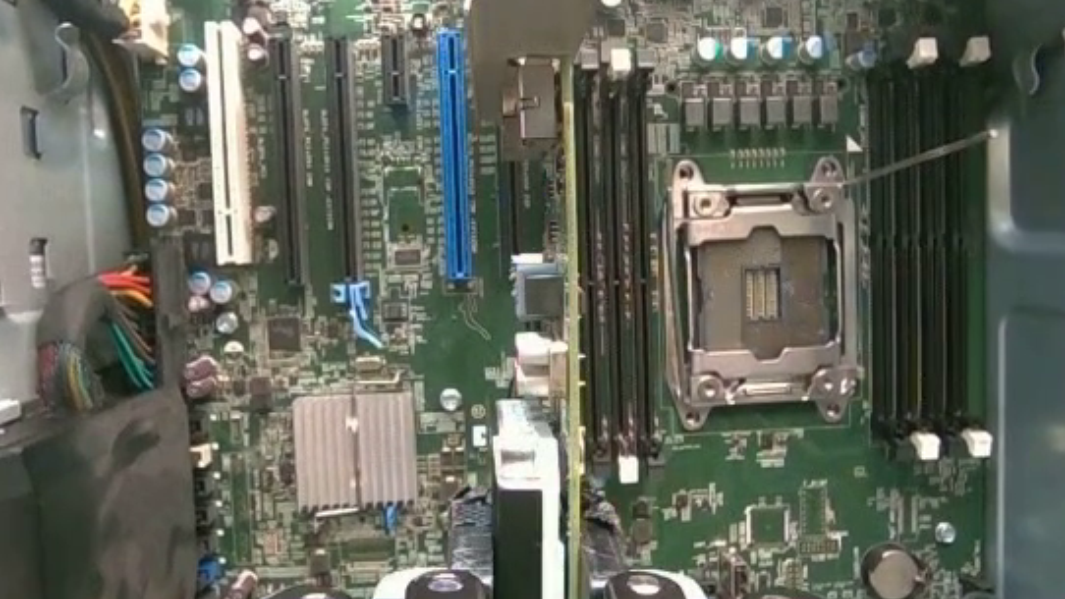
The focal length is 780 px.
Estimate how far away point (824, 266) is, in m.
0.297
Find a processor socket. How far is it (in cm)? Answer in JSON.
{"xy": [759, 277], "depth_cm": 29.6}
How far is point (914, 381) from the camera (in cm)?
29.9
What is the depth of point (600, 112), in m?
0.288
